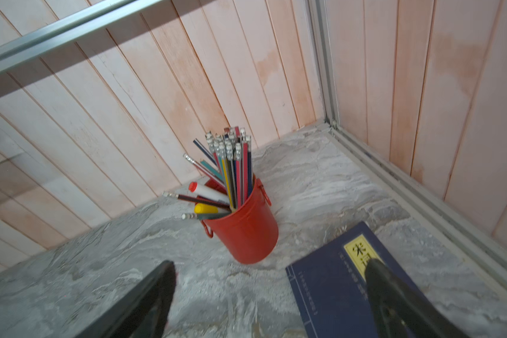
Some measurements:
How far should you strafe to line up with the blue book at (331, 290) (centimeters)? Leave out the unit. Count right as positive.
+7.4
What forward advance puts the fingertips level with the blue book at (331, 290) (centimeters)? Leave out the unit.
9.2
